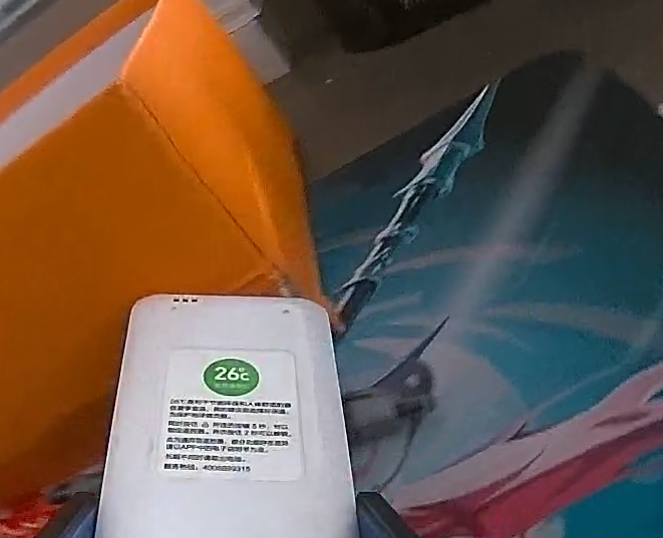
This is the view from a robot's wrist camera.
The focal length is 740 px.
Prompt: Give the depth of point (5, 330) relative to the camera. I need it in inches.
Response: I'd say 8.4 in.

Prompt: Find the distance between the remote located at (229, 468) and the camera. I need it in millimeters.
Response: Roughly 132 mm.

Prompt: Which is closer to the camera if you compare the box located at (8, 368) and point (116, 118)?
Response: Point (116, 118) is in front.

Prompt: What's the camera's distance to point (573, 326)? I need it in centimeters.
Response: 18.4 cm, roughly.

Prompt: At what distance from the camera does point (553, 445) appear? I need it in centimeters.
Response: Around 16.1 cm.

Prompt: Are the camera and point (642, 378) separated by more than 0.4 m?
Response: No.

